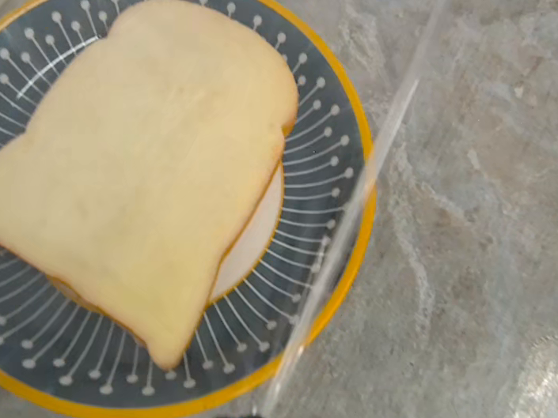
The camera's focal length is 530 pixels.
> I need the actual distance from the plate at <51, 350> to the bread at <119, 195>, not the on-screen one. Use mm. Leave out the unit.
61
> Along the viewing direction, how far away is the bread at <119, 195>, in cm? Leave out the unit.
22.2
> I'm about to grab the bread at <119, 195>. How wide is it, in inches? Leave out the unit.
4.2
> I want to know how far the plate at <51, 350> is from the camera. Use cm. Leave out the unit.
20.7
